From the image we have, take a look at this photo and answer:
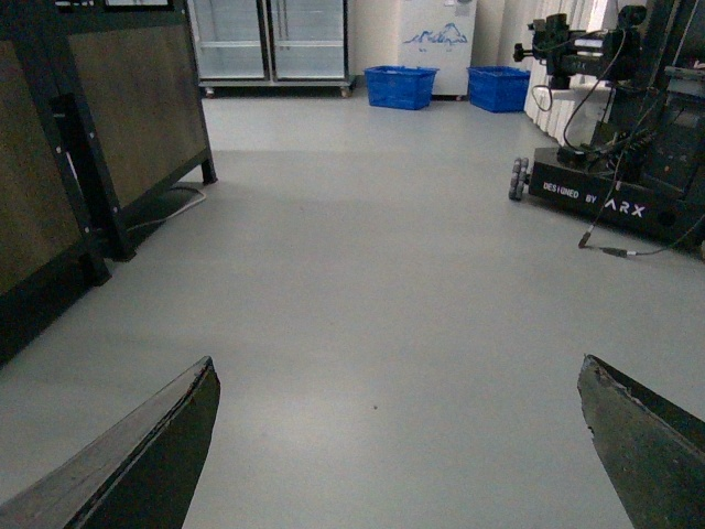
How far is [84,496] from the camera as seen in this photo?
61 mm

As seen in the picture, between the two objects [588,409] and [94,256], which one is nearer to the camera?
[588,409]

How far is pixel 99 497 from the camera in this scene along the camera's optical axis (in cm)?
6.1

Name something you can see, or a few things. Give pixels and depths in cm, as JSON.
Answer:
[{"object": "dark wood-panelled stand", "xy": [99, 144], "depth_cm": 115.9}]

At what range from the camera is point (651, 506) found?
0.078m

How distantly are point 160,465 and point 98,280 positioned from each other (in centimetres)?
127.6

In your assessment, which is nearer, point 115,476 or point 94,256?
point 115,476

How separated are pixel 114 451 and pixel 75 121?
1267 mm

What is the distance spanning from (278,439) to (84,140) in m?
0.907

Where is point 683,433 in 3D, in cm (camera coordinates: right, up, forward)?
(5.5, -2.7, 7.2)

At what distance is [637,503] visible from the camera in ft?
0.269

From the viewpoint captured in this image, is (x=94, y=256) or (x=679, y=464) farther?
(x=94, y=256)

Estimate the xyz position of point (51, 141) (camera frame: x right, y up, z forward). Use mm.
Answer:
(-691, 294, 995)

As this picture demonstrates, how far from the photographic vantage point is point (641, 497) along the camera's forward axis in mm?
80

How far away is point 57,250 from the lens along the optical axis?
1017mm

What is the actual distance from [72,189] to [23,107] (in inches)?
7.98

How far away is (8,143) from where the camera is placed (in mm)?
883

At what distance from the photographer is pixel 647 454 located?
3.06 inches
